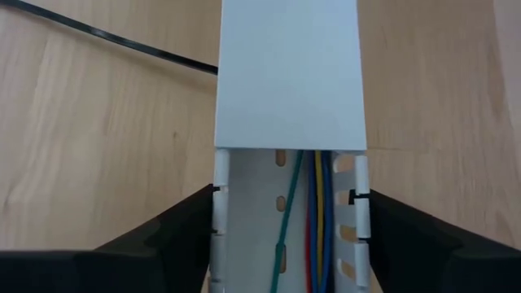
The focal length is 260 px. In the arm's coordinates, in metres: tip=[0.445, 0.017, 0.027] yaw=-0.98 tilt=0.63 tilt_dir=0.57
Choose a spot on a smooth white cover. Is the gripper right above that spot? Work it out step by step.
Smooth white cover: pixel (291, 74)
Going straight down, the gripper lands at: (284, 197)
Error right in the image ≈ -0.001 m
Error up in the image ≈ 0.038 m
Image right, in the arm's axes = (cos(yaw), sin(yaw)) = (cos(-0.98), sin(-0.98)) = (0.557, -0.830)
Image up, in the arm's axes = (-sin(yaw), cos(yaw)) = (0.830, 0.557)
Move = error right × image right + error up × image up = -0.001 × (0.557, -0.830) + 0.038 × (0.830, 0.557) = (0.031, 0.022) m
New position = tip + move = (0.445, 0.017) + (0.031, 0.022) = (0.476, 0.039) m
Distance to move = √(0.031² + 0.022²) = 0.038 m
Lined up (within 0.02 m)? 0.038 ≥ 0.02, so no
